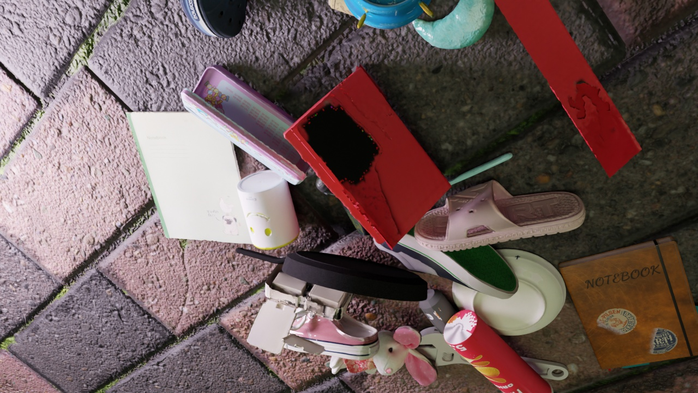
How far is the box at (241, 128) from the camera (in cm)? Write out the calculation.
Endpoints: (183, 89), (306, 177)
True span ≈ 22.7 cm
Span in the image = sqrt((306 - 183)^2 + (177 - 89)^2) = 151 px
Focal length ≈ 500 px
Distance = focal length * true span / span in the image = 500 * 22.7 / 151 = 75.2 cm
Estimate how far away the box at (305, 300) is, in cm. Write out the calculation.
Endpoints: (305, 281), (274, 353)
True span ≈ 13.2 cm
Span in the image = sqrt((305 - 274)^2 + (353 - 281)^2) = 78 px
Distance = focal length * true span / span in the image = 500 * 13.2 / 78 = 84.6 cm
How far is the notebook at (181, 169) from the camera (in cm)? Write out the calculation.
Endpoints: (126, 113), (250, 243)
True span ≈ 31.2 cm
Span in the image = sqrt((250 - 126)^2 + (243 - 113)^2) = 180 px
Distance = focal length * true span / span in the image = 500 * 31.2 / 180 = 86.7 cm
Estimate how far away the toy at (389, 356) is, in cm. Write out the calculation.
Endpoints: (330, 358), (437, 373)
True span ≈ 20.0 cm
Span in the image = sqrt((437 - 330)^2 + (373 - 358)^2) = 108 px
Distance = focal length * true span / span in the image = 500 * 20.0 / 108 = 92.6 cm
